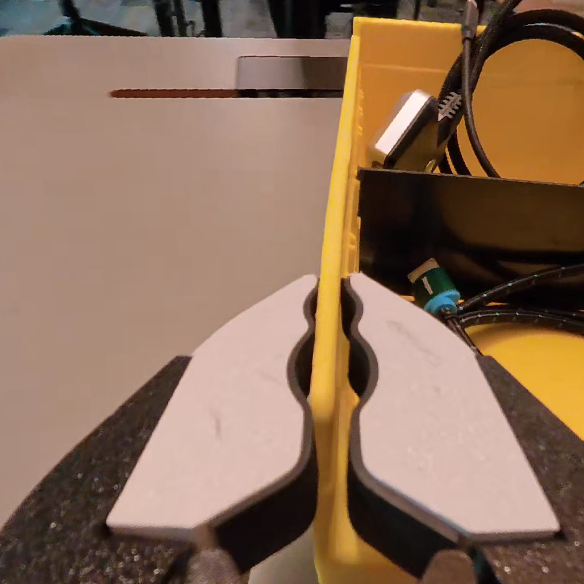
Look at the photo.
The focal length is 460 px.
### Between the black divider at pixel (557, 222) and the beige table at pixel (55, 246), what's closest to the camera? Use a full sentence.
Comparing the black divider at pixel (557, 222) and the beige table at pixel (55, 246), the smaller distance from the camera belongs to the black divider.

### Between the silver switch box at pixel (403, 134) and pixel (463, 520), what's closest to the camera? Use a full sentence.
Comparing the silver switch box at pixel (403, 134) and pixel (463, 520), the smaller distance from the camera belongs to pixel (463, 520).

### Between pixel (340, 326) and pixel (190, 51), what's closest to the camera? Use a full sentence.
Comparing pixel (340, 326) and pixel (190, 51), the smaller distance from the camera belongs to pixel (340, 326).

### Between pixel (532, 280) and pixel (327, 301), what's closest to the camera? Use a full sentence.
Comparing pixel (532, 280) and pixel (327, 301), the smaller distance from the camera belongs to pixel (327, 301).

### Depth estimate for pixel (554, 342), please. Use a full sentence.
From the look of it, pixel (554, 342) is 8.7 inches from the camera.

